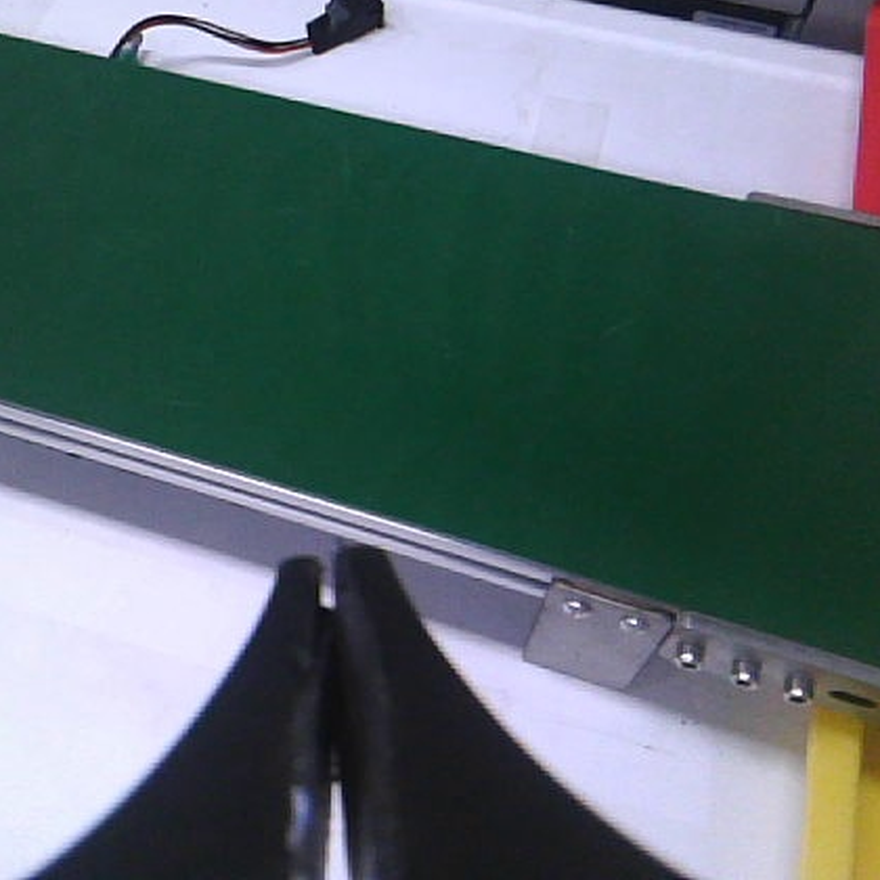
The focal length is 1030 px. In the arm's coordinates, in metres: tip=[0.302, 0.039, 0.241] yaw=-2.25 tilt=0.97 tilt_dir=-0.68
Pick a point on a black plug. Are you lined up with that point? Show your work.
Black plug: pixel (353, 15)
Spot straight below the gripper: (359, 873)
Offset right in the picture ≈ 0.009 m
Offset up in the picture ≈ 0.374 m
Picture right, in the arm's axes = (cos(yaw), sin(yaw)) = (cos(-2.25), sin(-2.25)) = (-0.628, -0.778)
Picture up, in the arm's axes = (-sin(yaw), cos(yaw)) = (0.778, -0.628)
Move = offset right × picture right + offset up × picture up = 0.009 × (-0.628, -0.778) + 0.374 × (0.778, -0.628) = (0.285, -0.242) m
Goal = tip + move = (0.302, 0.039) + (0.285, -0.242) = (0.587, -0.203) m
Distance to move = √(0.285² + (-0.242)²) = 0.374 m
Lined up (within 0.02 m)? 0.374 ≥ 0.02, so no
